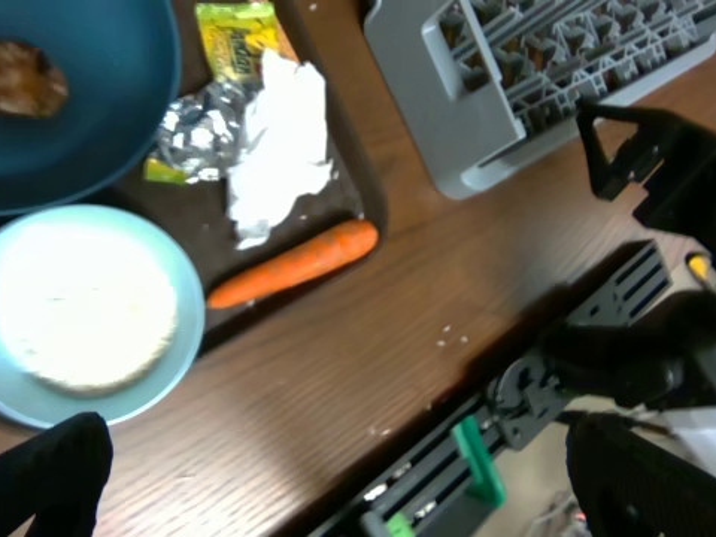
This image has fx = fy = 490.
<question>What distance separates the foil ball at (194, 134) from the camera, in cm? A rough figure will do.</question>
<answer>33 centimeters</answer>
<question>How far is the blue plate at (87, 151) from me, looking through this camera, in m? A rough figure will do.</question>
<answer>0.30 meters</answer>
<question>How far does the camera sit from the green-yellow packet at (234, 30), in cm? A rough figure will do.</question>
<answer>35 centimeters</answer>
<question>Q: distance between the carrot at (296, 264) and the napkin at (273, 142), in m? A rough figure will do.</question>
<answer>0.08 meters</answer>
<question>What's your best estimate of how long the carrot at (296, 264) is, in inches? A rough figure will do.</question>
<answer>5 inches</answer>
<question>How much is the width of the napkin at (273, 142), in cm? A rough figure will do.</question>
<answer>7 centimeters</answer>
